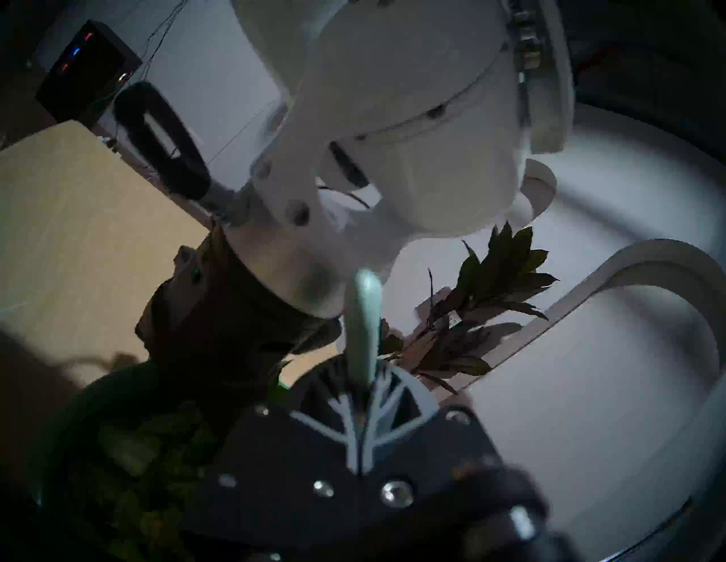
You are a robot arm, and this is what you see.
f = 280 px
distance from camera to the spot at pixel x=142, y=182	36.8 cm
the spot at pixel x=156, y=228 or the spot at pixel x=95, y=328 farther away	The spot at pixel x=156, y=228
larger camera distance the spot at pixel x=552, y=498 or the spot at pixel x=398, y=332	The spot at pixel x=398, y=332
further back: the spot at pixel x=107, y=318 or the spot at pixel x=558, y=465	The spot at pixel x=558, y=465
